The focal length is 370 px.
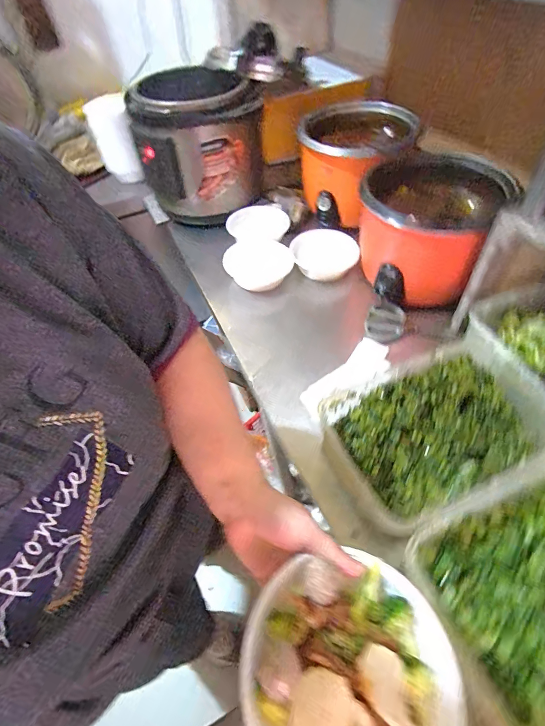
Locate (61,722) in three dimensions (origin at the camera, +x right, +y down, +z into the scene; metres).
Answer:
(-0.208, 0.355, 0.362)

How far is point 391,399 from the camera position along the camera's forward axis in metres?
0.559

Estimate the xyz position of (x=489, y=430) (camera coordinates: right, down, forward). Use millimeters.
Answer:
(331, 103, 561)

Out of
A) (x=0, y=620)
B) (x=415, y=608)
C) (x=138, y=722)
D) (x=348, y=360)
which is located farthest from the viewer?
(x=138, y=722)

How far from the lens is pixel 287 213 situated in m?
0.954

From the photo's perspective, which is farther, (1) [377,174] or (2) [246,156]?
(2) [246,156]

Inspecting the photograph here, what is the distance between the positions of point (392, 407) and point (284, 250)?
486 mm

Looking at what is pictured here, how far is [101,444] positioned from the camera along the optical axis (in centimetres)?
25.0

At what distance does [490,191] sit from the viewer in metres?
0.714

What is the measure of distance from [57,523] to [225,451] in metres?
0.158

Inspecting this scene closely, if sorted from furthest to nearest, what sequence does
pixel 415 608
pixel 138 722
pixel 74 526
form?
pixel 138 722 → pixel 415 608 → pixel 74 526

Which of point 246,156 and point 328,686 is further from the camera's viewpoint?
point 246,156

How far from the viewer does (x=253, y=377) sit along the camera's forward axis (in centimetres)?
71.1

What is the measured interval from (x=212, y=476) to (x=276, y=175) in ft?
3.224

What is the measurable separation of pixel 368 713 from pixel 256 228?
2.903 feet

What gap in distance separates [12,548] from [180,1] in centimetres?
162.3

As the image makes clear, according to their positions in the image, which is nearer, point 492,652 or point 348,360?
point 492,652

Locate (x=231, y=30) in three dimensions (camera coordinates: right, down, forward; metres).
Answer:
(-0.130, -1.046, 1.156)

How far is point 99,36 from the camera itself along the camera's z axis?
4.207ft

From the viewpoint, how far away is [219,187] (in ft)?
3.003

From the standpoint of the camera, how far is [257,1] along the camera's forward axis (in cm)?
105.3

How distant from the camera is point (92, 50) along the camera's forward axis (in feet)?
4.240

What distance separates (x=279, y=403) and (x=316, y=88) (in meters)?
0.871
